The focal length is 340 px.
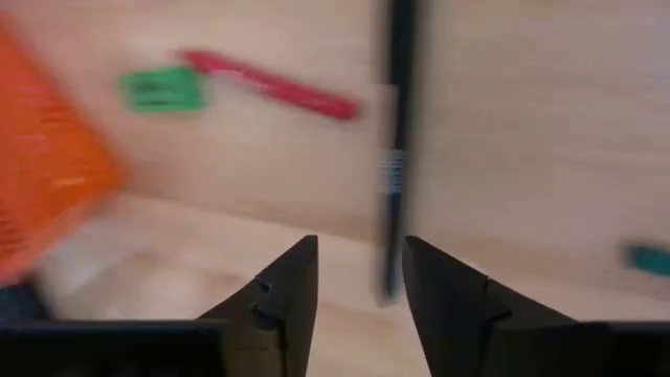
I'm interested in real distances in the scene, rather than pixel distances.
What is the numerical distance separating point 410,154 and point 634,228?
0.255 ft

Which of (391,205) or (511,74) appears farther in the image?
(391,205)

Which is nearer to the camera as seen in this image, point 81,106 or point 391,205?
point 391,205

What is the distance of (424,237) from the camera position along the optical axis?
0.480ft

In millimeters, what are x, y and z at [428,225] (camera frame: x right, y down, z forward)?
(41, 15, 143)

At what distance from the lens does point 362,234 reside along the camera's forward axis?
159 millimetres

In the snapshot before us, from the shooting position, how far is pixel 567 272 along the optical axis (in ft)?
0.42

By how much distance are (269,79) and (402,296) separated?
4.65 inches

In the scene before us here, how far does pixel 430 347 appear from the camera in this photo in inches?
3.34

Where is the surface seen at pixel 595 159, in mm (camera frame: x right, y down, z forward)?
(85, -10, 108)

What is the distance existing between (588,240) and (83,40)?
252 mm

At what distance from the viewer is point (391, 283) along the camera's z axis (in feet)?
0.53

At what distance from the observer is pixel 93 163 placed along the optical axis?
20.7cm

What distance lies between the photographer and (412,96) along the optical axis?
12.3 centimetres

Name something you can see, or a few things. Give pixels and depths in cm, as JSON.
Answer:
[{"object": "black pen", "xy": [395, 147], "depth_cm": 13.4}]

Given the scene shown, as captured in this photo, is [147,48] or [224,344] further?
[147,48]

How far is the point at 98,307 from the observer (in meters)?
0.33

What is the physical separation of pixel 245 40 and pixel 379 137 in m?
0.07
